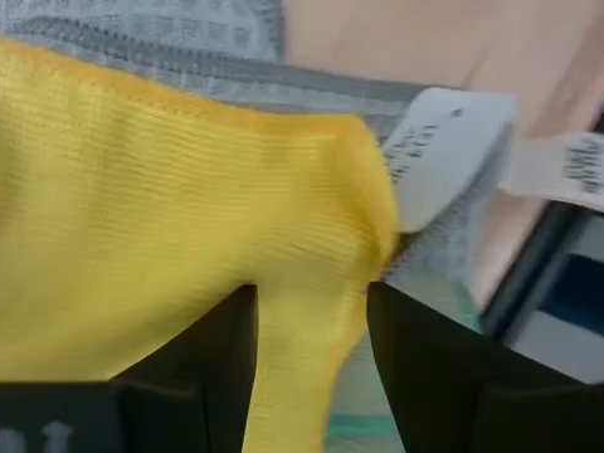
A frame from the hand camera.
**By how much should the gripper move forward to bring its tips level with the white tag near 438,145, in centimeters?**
2.8 cm

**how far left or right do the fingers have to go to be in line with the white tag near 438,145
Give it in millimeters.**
40 mm right

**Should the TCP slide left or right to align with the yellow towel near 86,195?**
left

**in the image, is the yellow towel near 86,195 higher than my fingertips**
yes

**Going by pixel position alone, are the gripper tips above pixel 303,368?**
yes

